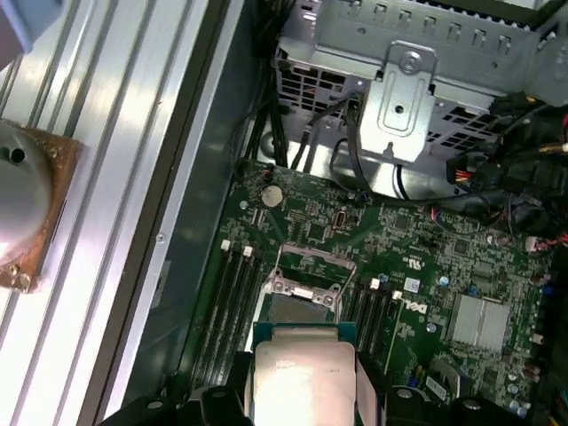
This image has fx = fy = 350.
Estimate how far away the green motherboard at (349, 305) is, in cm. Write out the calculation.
Actual span ≈ 30.2 cm
Edges: (206, 270), (530, 349)
Span in the image = √((530 - 206)² + (349 - 270)²) = 333 px
Depth = focal length × actual span / span in the image = 350 × 30.2 / 333 = 31.7 cm
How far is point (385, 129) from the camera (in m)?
0.251
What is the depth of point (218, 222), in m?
0.327
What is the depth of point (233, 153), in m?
0.312
